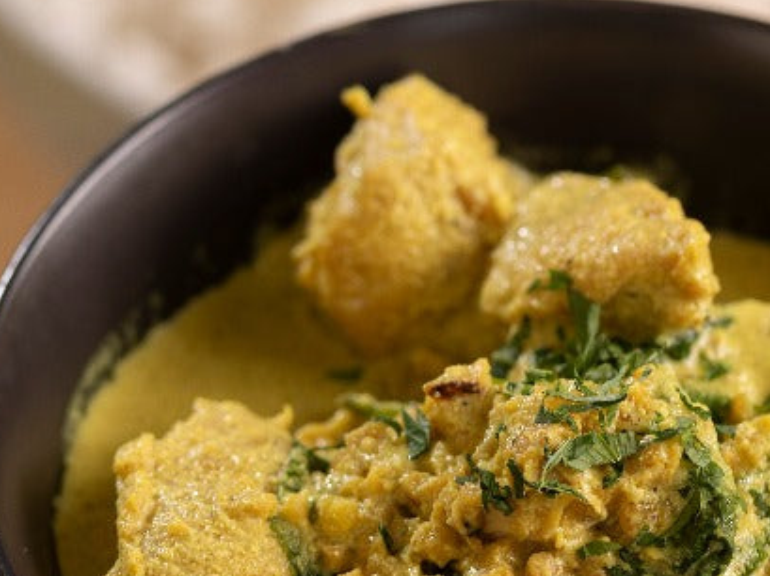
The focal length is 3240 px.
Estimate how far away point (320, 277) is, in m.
0.446
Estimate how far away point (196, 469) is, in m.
0.412
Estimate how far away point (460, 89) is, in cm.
46.6
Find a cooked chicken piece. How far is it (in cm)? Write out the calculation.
Position in the image: (403, 215)
Edge pixels: (358, 347), (447, 95)
Size in pixels = sqrt((447 - 358)^2 + (347 - 95)^2) = 267 px
Real size ≈ 3.7 cm
Depth = focal length * real size / size in pixels = 3240 * 3.7 / 267 = 44.9 cm
